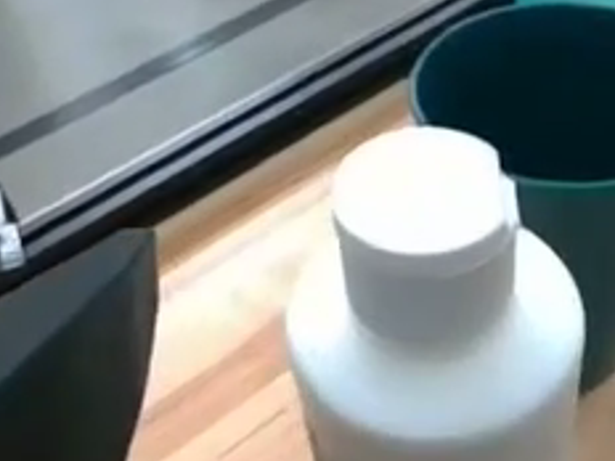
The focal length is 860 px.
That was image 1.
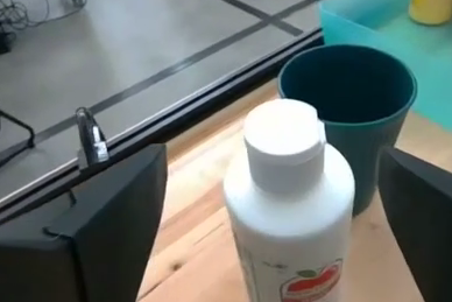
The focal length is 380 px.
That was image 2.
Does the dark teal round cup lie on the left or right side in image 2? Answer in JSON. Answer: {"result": "right"}
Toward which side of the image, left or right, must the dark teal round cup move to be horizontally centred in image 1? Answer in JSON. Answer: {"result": "left"}
